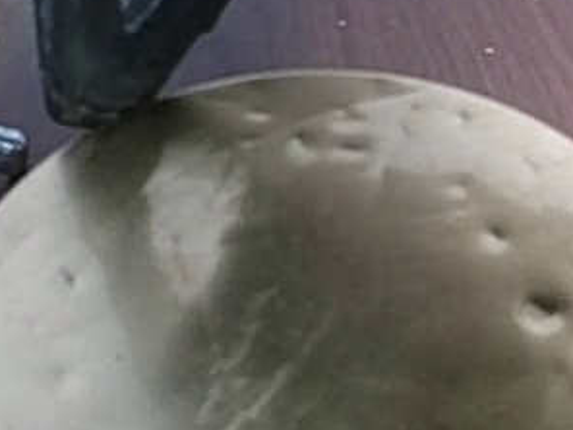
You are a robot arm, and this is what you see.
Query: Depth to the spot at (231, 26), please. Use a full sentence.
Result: The distance from the camera to the spot at (231, 26) is 25.9 centimeters.
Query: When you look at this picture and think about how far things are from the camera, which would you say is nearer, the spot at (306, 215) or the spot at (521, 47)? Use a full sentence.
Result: For the spot at (306, 215) versus the spot at (521, 47), closer to the camera is the spot at (306, 215).
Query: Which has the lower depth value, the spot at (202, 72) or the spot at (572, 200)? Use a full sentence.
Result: Of the spot at (202, 72) and the spot at (572, 200), the one in front from the camera's view is the spot at (572, 200).
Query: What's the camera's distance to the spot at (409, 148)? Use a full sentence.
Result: By my estimate, the spot at (409, 148) is 8.0 centimeters from the camera.
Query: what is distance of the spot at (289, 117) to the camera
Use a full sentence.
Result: In camera coordinates, the spot at (289, 117) has a depth of 8.7 centimeters.
